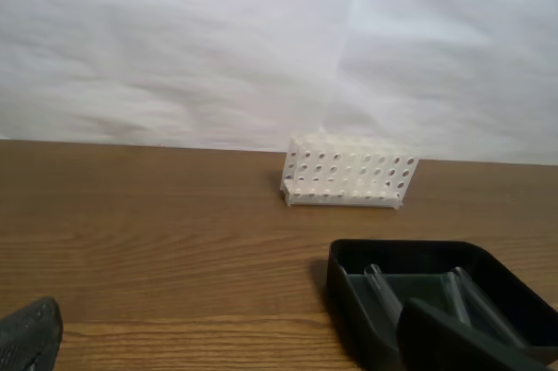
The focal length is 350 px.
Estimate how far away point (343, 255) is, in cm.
36.0
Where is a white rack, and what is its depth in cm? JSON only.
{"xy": [346, 171], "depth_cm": 48.6}
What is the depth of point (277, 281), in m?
0.364
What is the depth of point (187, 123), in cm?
61.7
